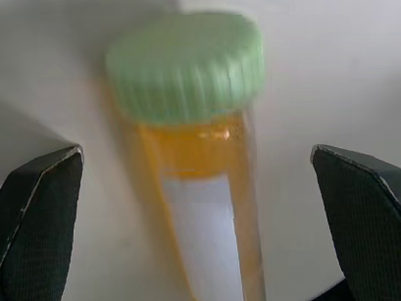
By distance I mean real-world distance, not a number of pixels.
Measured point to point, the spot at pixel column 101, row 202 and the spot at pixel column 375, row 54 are 4.4 inches apart.
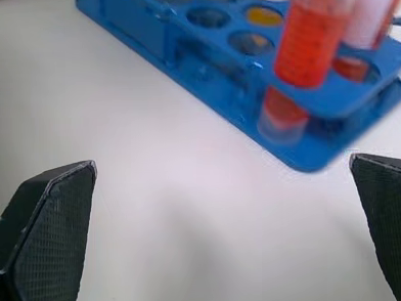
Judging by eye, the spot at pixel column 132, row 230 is 7.3 inches from the camera.
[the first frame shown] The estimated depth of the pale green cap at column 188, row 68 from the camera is 2.9 inches.
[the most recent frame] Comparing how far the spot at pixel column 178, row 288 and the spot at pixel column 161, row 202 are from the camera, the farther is the spot at pixel column 161, row 202.
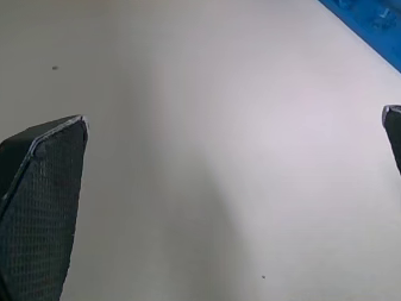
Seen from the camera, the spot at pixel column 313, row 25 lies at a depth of 9.9 inches.
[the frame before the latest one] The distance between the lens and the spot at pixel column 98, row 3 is 12.7 inches.
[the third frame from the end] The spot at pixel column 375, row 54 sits 5.8 inches from the camera.
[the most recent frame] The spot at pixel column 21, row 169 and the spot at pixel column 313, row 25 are 8.4 inches apart.
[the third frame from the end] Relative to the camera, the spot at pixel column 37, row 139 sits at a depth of 3.7 inches.
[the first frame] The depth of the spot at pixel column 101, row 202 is 4.4 inches.
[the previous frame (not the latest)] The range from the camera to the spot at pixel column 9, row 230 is 2.6 inches.
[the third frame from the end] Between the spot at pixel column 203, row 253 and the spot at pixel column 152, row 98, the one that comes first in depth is the spot at pixel column 152, row 98.
